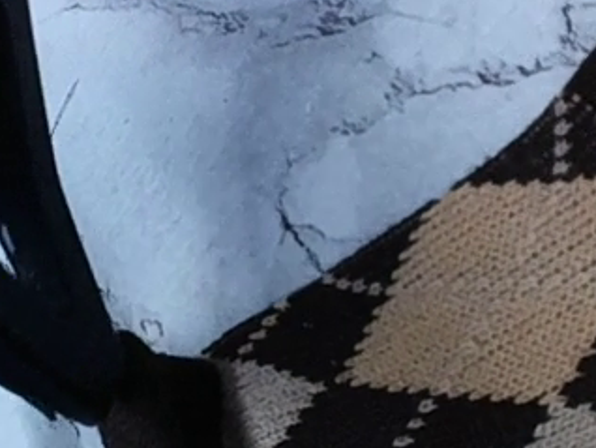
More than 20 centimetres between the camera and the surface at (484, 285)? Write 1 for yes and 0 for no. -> 0
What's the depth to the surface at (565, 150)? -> ~8.8 centimetres
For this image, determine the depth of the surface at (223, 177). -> ~13.7 centimetres
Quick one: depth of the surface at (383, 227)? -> ~11.0 centimetres
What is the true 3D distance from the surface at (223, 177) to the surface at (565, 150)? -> ~7.3 centimetres
